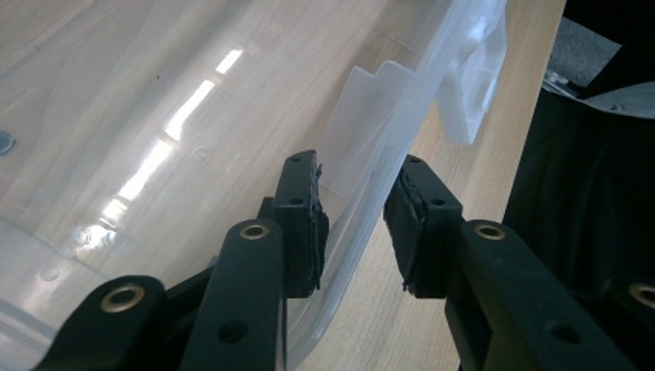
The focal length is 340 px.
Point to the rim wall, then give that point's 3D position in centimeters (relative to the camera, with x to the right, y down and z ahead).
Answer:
(363,209), at (0.9, 0.6, 8.5)

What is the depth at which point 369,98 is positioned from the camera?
9.0 cm

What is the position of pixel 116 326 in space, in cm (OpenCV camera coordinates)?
(-3.3, 2.2, 5.1)

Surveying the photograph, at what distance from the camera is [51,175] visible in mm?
159

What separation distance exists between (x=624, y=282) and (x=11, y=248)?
0.211m

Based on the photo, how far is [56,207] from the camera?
155mm

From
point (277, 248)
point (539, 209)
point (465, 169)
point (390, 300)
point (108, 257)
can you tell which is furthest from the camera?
point (539, 209)

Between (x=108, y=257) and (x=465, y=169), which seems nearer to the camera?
(x=108, y=257)

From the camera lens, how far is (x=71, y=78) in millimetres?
176

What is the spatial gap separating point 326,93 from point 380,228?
0.088 metres

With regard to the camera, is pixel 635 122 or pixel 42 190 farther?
pixel 635 122

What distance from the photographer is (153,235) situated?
15.9cm

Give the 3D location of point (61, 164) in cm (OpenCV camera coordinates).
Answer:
(-12.9, -1.0, 16.1)

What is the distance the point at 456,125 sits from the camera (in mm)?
138

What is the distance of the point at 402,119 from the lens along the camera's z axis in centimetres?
8.6

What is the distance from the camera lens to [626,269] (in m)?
0.212

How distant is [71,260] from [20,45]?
0.120 meters

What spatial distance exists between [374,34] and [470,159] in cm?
10.7
